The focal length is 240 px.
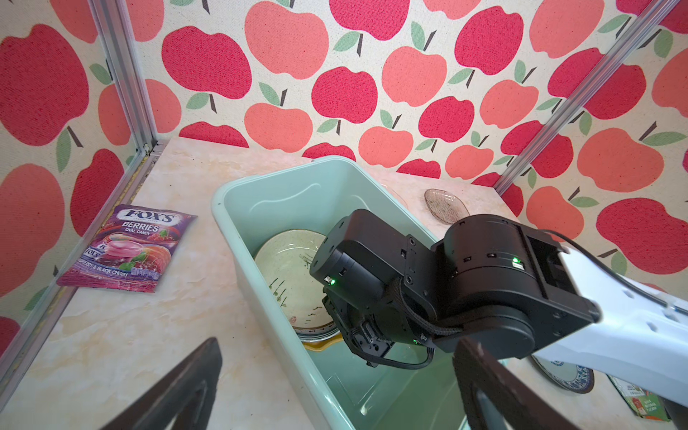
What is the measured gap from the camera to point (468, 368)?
0.085 metres

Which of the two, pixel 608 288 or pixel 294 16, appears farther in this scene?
pixel 294 16

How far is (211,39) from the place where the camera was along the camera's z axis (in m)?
0.532

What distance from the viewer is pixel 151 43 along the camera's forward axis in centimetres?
51.7

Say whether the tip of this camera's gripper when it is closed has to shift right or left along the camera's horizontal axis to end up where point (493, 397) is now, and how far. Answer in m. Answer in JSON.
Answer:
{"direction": "right", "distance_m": 0.047}

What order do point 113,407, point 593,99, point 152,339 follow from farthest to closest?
point 593,99 > point 152,339 > point 113,407

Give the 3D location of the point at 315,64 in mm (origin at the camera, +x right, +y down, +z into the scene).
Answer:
(-57, -342, 601)

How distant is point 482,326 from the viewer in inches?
5.35

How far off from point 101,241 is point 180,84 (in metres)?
0.382

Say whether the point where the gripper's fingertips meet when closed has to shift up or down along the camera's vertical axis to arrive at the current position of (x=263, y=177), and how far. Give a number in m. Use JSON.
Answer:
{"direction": "up", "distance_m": 0.097}

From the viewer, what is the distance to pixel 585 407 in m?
0.455

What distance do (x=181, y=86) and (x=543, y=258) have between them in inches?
28.99

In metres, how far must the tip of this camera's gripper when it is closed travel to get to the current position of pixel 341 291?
0.095

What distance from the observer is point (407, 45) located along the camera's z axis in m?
0.607

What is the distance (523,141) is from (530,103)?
14.0 centimetres

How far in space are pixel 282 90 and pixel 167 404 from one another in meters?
0.666

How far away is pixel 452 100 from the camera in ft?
2.375

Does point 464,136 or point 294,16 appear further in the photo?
point 464,136

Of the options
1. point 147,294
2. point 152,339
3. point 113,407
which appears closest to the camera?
point 113,407

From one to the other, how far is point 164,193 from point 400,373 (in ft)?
1.879

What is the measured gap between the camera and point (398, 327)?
18.4 cm

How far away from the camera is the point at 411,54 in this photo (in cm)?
62.2

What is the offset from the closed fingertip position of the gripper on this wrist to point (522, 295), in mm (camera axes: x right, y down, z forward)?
(102, -7, 38)

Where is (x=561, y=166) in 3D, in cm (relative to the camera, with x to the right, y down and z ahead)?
(73.1, -13.7, 78.7)

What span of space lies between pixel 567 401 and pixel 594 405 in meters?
0.065

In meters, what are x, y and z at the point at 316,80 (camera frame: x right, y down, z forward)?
(-0.059, -0.316, 0.626)

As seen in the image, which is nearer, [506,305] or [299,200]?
[506,305]
